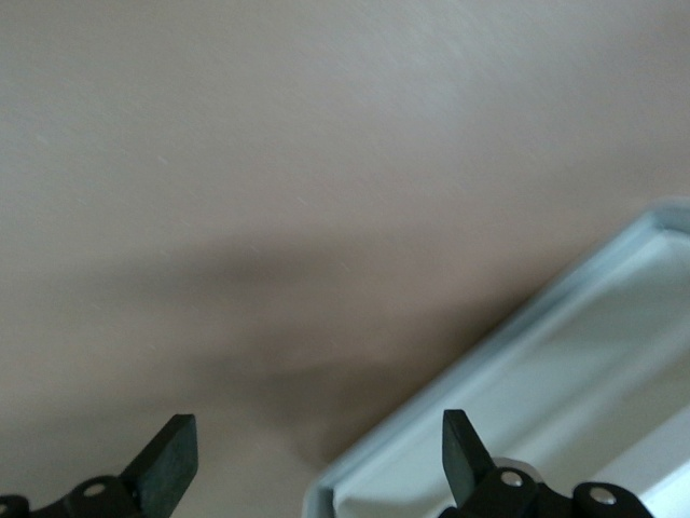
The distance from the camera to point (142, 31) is 21 cm.
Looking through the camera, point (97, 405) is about 26 cm away.
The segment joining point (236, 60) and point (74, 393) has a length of 22 cm.
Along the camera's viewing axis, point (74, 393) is 26 cm out.
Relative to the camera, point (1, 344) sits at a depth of 25 cm.
